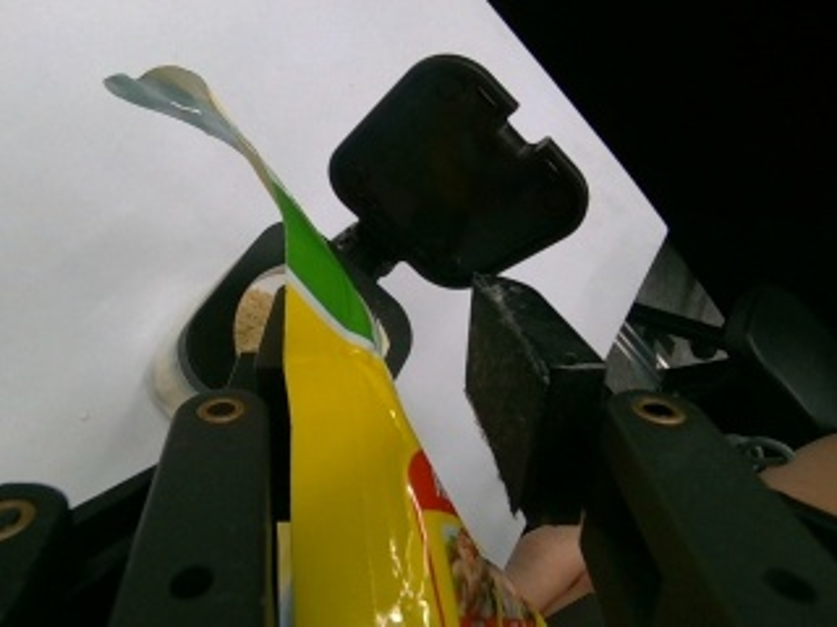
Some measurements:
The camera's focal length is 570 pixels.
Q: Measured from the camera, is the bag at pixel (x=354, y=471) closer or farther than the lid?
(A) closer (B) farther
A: (A)
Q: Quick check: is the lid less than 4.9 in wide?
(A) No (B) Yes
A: (B)
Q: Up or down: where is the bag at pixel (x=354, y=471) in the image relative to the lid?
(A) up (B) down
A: (B)
